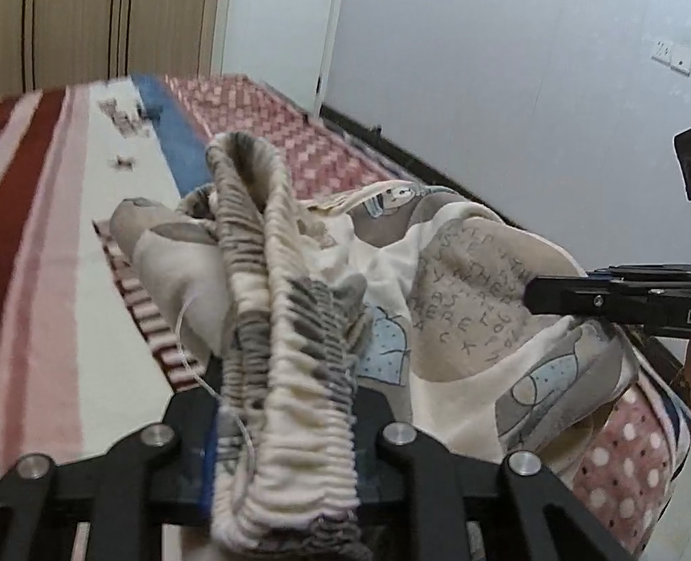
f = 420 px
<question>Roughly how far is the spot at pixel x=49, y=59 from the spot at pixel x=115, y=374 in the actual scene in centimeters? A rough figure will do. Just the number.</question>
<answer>185</answer>
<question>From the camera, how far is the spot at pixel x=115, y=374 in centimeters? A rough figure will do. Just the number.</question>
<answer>29</answer>
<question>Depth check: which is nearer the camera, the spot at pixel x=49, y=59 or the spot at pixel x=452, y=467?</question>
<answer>spot at pixel x=452, y=467</answer>
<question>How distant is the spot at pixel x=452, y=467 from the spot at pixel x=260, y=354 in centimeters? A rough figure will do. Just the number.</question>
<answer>5</answer>
